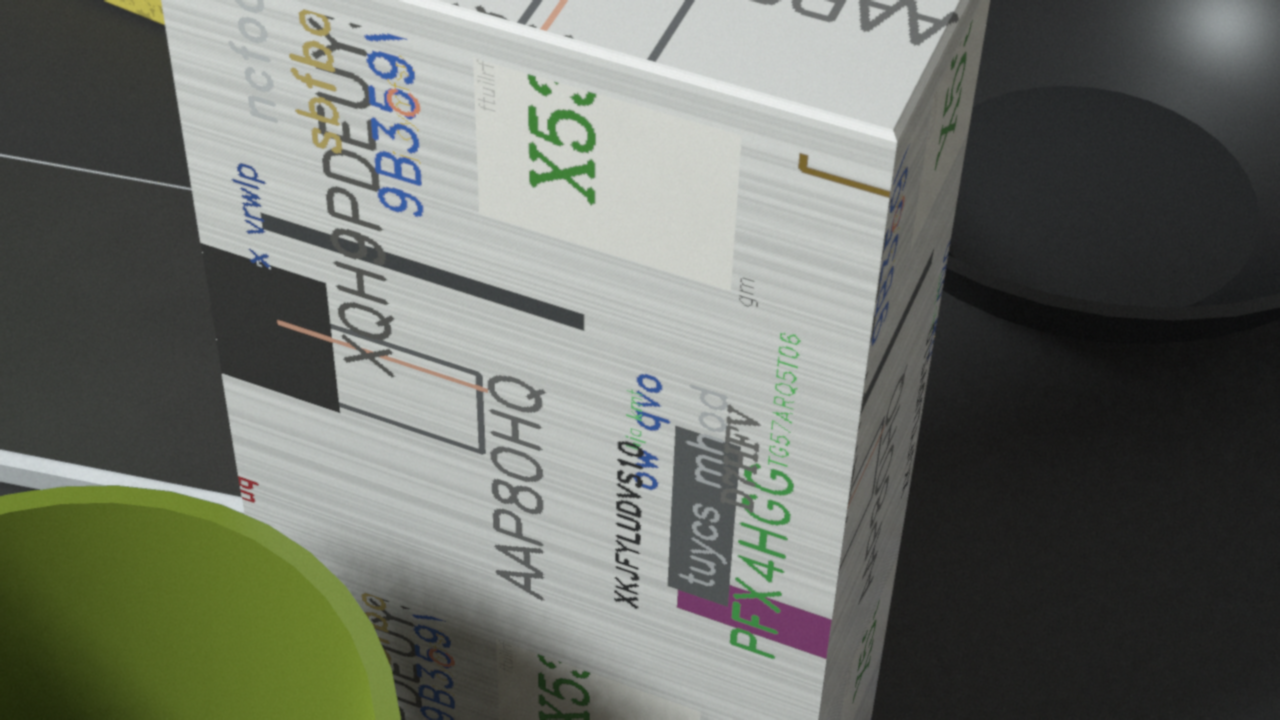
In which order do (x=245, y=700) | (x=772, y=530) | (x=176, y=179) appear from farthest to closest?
(x=176, y=179) > (x=245, y=700) > (x=772, y=530)

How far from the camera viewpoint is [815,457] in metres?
0.28

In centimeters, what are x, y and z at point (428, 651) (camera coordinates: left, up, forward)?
(3.2, -4.3, 34.9)

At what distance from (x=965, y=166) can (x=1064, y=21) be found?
1.77 inches

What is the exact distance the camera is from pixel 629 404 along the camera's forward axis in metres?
0.29

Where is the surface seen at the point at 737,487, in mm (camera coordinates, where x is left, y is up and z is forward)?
(-12, -16, 293)

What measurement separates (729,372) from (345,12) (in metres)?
0.06

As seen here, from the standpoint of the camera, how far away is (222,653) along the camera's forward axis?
31.9cm

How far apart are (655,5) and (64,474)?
7.83 inches

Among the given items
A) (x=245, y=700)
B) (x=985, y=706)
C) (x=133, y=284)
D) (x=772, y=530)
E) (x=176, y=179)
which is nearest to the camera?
(x=772, y=530)

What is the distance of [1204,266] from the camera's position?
0.46m

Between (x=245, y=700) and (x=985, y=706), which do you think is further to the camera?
(x=985, y=706)

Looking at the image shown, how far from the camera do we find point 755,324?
10.68 inches

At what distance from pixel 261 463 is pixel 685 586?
65 mm

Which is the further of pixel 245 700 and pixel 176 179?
pixel 176 179

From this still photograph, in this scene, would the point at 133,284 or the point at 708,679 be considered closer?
the point at 708,679

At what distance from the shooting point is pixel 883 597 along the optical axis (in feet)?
1.15

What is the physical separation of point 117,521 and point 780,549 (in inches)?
3.43

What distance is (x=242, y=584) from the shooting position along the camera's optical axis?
12.14 inches

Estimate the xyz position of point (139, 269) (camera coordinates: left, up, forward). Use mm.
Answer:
(96, 17, 449)

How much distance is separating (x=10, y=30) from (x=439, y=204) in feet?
0.86

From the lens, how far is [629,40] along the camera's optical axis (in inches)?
9.95

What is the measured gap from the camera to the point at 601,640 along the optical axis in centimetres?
32.9
